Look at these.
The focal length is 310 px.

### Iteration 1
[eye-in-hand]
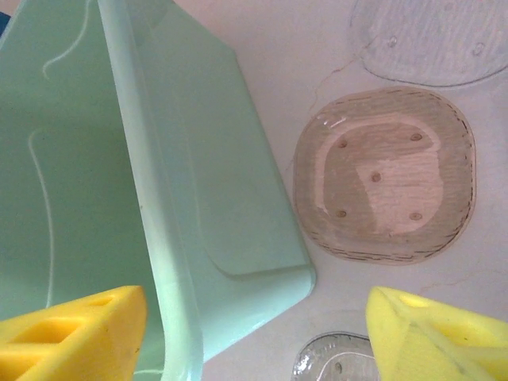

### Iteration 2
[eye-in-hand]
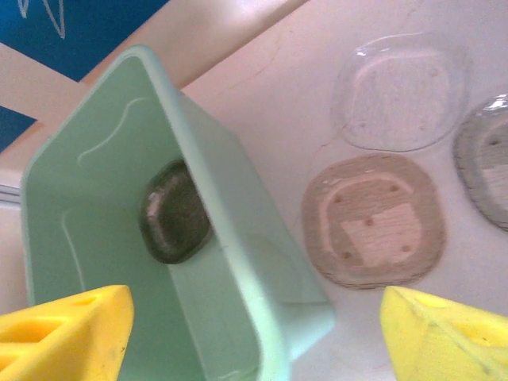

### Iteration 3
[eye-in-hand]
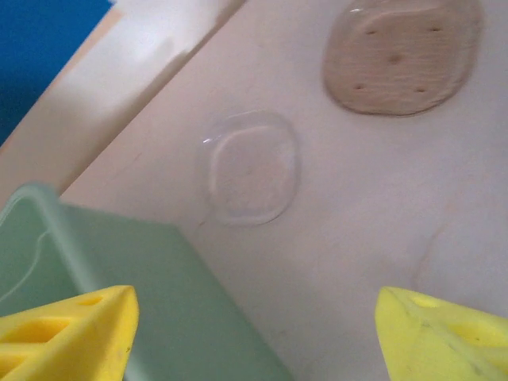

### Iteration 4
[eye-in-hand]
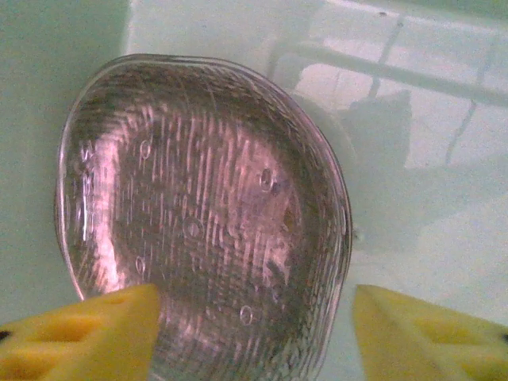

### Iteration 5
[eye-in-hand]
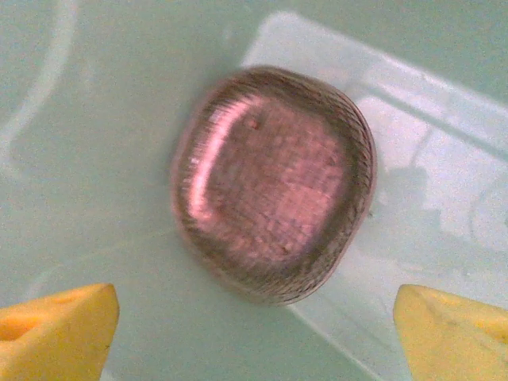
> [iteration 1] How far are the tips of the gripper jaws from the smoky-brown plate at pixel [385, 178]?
Straight-line range from the fingertips to the smoky-brown plate at pixel [385, 178]: 21.4 centimeters.
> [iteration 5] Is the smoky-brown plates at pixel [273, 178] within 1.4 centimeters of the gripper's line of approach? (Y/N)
N
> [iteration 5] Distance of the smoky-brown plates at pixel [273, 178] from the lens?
Relative to the camera, the smoky-brown plates at pixel [273, 178] sits at a depth of 22.8 centimeters.
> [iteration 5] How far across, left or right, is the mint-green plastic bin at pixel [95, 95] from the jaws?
Centering the tool tip on the mint-green plastic bin at pixel [95, 95] calls for a sideways translation of 9.5 centimeters left.
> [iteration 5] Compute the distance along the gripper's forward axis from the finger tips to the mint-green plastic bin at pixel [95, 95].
Projected onto the approach axis, the distance from the fingertips to the mint-green plastic bin at pixel [95, 95] comes to 11.9 centimeters.
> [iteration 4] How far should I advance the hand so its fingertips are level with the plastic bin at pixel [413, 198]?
Only counting the approach direction, the plastic bin at pixel [413, 198] is forward of the fingertip plane by 5.5 centimeters.
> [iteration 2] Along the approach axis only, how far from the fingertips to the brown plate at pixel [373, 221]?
Along the gripper's pointing direction, the brown plate at pixel [373, 221] lies ahead of the fingertips by 22.7 centimeters.
